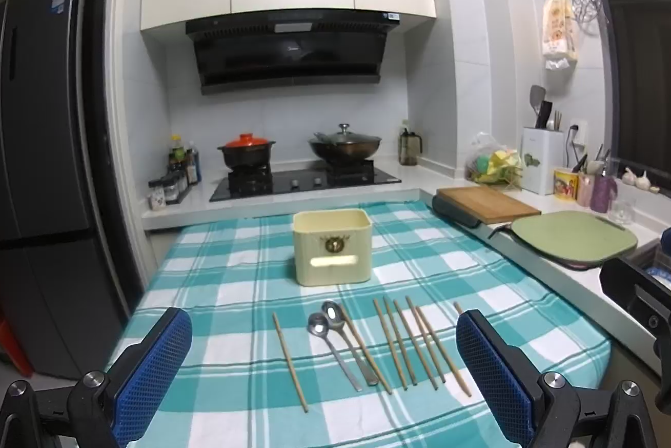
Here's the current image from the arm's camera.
In camera-relative terms, what left/right, up/down and forward/back movement carries the cream plastic utensil box near column 331, row 241 to the position of the fridge near column 66, row 320? I need it in millimeters.
=> 1121 left, 389 down, 371 forward
At a 200 mm opening, is the cream plastic utensil box near column 331, row 241 too wide for the gripper fingers?
=> no
